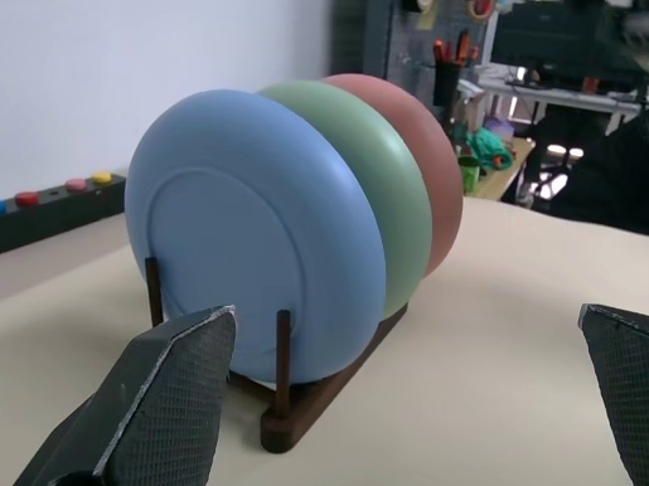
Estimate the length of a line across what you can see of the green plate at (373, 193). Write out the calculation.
Physical span ≈ 13.4 cm
Opposite edges: (312, 82), (421, 278)
Apparent span = sqrt((421 - 312)^2 + (278 - 82)^2) = 224 px
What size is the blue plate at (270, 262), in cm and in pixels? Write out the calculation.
Physical span ≈ 16.6 cm
Opposite edges: (178, 102), (334, 372)
Apparent span = sqrt((334 - 178)^2 + (372 - 102)^2) = 312 px
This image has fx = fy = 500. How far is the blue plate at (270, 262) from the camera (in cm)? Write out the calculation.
Distance from the camera = focal length * physical span / apparent span = 500 * 16.6 / 312 = 26.6 cm
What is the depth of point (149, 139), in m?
0.26
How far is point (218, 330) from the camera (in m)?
0.09
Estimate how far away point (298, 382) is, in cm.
29.2
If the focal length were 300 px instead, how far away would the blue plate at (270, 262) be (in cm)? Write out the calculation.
Distance from the camera = focal length * physical span / apparent span = 300 * 16.6 / 312 = 16.0 cm
